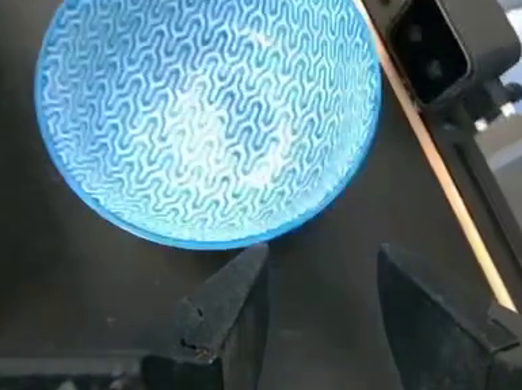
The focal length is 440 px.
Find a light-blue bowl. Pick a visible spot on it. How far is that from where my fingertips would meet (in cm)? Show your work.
Where the fingertips would meet: pixel (325, 262), depth ≈ 11.0 cm
Light-blue bowl: pixel (206, 85), depth ≈ 17.7 cm
Ahead = object depth - fingertip depth = 17.7 - 11.0 = 6.7 cm
Right of the fingertips ≈ -4.1 cm
Down from the fingertips ≈ -5.9 cm
Total distance = sqrt(ahead^2 + right^2 + down^2) = sqrt(6.7^2 + (-4.1)^2 + (-5.9)^2) = 9.8 cm
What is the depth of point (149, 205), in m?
0.15
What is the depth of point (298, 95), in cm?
17.5
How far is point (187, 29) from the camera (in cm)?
17.3
